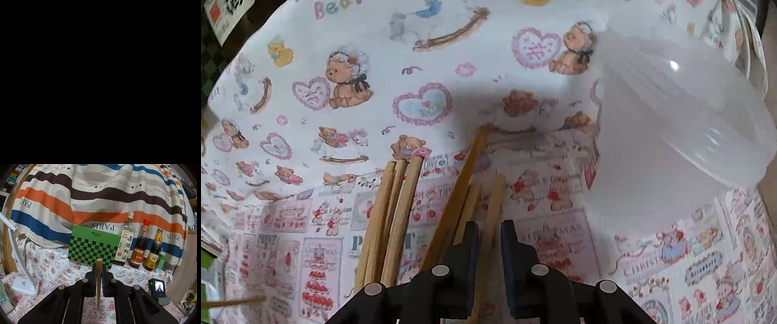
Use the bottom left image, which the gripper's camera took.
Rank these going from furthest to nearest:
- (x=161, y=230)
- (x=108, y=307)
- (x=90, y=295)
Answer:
(x=161, y=230) > (x=108, y=307) > (x=90, y=295)

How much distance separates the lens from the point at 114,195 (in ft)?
0.933

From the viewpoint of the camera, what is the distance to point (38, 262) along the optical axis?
0.305 m

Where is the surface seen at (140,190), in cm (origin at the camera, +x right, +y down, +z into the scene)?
(23.8, -31.4, 28.5)

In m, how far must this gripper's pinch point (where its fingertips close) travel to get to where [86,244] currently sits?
0.145

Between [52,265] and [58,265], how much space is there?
1.67 inches

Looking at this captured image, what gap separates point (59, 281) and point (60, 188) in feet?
1.441

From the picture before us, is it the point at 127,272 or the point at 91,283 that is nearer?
the point at 91,283

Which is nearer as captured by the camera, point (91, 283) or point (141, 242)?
point (91, 283)

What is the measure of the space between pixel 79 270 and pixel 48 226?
0.800ft

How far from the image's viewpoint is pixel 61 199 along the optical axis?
25.5 cm

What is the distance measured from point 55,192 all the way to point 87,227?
0.233 m

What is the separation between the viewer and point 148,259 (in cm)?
35.7

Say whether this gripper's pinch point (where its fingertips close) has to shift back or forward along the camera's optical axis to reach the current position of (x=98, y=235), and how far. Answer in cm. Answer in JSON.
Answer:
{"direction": "forward", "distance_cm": 12.7}

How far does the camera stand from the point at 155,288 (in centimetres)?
17.4

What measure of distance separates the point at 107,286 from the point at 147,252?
399mm

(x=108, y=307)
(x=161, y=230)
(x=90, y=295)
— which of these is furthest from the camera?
(x=161, y=230)

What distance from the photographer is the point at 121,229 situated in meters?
0.320

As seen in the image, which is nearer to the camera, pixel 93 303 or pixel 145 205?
pixel 93 303

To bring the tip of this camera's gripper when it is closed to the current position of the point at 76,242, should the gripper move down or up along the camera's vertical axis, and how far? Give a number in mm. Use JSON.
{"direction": "up", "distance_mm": 47}

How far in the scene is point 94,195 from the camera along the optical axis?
29.4 cm

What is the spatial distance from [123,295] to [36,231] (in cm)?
39.0

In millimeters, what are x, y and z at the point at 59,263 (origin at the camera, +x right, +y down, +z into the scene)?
(-171, 77, 300)

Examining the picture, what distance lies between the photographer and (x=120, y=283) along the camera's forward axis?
67mm

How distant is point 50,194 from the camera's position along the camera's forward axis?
0.228 m

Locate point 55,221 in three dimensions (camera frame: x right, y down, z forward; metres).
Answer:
(-0.187, -0.112, 0.285)

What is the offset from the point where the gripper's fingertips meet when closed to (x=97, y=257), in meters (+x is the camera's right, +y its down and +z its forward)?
(-0.002, 0.008, 0.145)
